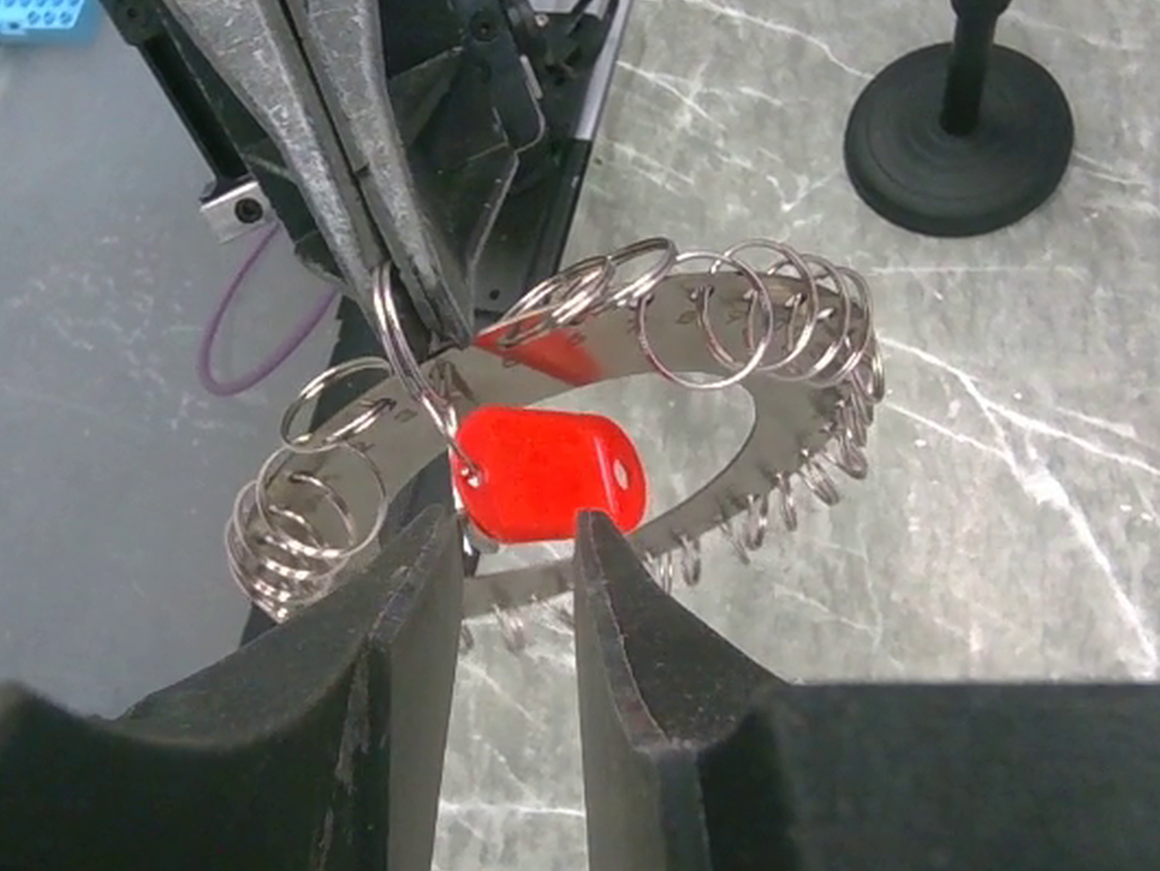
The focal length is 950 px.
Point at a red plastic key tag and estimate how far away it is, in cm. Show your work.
Position in the image: (554, 458)
Edge pixels: (550, 412), (550, 539)
Apparent span = 539 - 412 = 127 px
Actual span ≈ 2.1 cm
Distance = focal length · actual span / apparent span = 950 · 2.1 / 127 = 15.7 cm
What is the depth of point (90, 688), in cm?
53.8
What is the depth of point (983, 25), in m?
0.40
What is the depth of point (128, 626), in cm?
54.4
